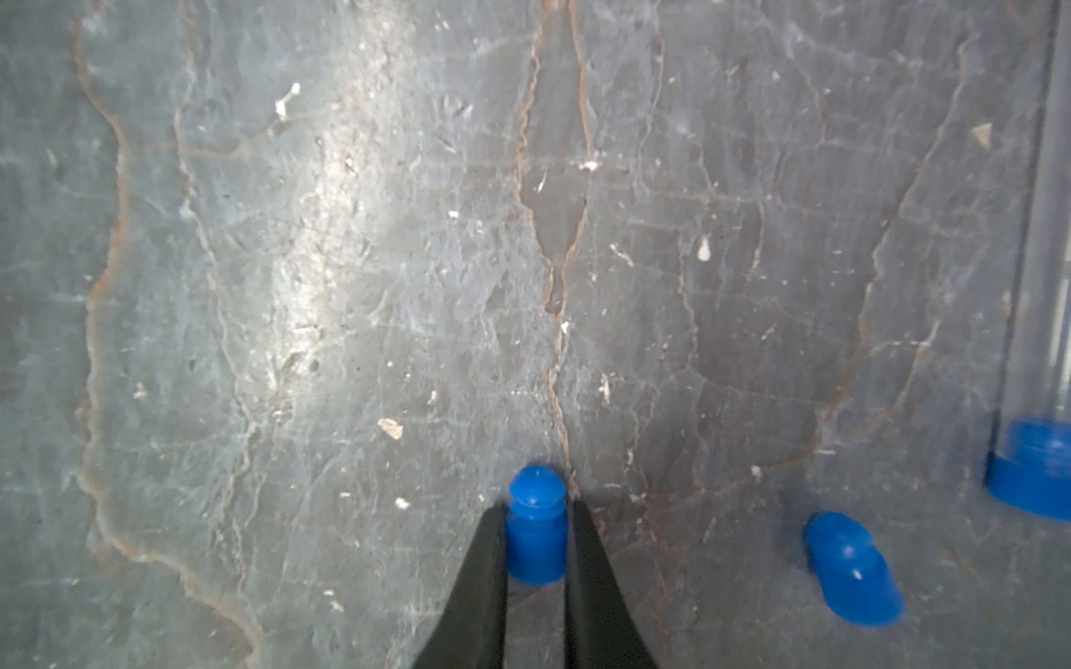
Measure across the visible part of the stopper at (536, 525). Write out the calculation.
Physical size ≈ 1.5 cm
Endpoints: (506, 525), (567, 525)
Size in pixels = 567 - 506 = 61 px
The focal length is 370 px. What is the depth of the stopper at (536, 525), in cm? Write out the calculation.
Depth = focal length × physical size / size in pixels = 370 × 1.5 / 61 = 9.1 cm
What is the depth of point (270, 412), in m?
0.093
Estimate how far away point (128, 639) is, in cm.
9.8
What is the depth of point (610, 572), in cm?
7.5
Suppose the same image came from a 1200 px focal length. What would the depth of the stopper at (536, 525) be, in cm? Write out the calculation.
Depth = focal length × physical size / size in pixels = 1200 × 1.5 / 61 = 29.5 cm
